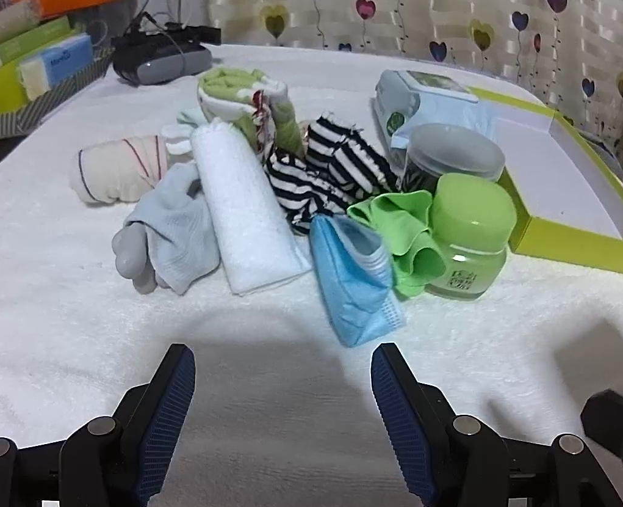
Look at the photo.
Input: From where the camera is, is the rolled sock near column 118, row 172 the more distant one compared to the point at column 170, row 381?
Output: yes
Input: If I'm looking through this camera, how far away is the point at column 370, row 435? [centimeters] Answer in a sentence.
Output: The image puts the point at column 370, row 435 at a depth of 16 centimeters.
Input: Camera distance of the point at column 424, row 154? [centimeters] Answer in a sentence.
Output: The camera is separated from the point at column 424, row 154 by 23 centimeters.
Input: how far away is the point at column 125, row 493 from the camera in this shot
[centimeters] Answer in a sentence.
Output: From the lens, the point at column 125, row 493 is about 6 centimeters away.
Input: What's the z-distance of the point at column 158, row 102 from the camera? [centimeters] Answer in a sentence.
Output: Measured from the camera, the point at column 158, row 102 is 42 centimeters away.
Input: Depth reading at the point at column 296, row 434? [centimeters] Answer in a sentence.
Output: The range from the camera to the point at column 296, row 434 is 16 centimeters.
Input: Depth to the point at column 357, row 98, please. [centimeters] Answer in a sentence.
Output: The camera sees the point at column 357, row 98 at a depth of 44 centimeters.
